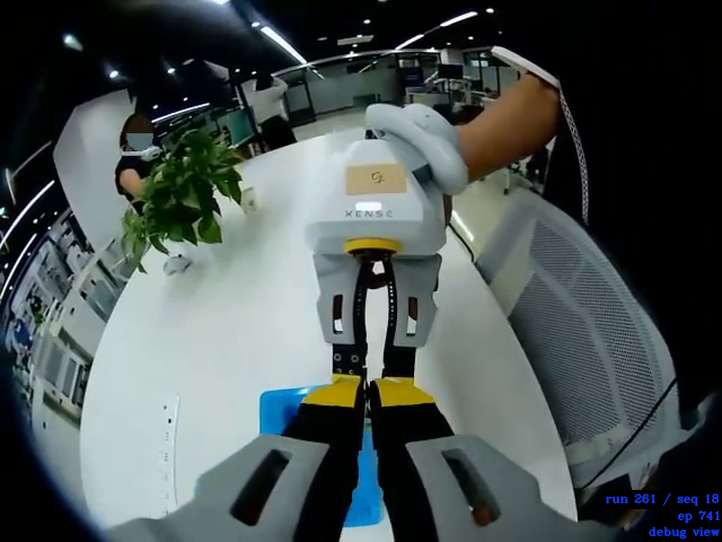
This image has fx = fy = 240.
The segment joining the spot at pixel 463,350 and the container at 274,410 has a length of 25.9 cm.
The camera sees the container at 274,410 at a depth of 24.4 cm.
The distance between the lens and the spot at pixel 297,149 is 125.5 cm.
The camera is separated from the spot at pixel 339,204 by 9.3 cm.
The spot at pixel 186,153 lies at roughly 39.4 cm from the camera.
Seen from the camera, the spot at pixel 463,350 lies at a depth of 29.3 cm.
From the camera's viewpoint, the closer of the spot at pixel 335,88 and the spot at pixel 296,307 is the spot at pixel 296,307.
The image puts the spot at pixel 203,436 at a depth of 23.5 cm.
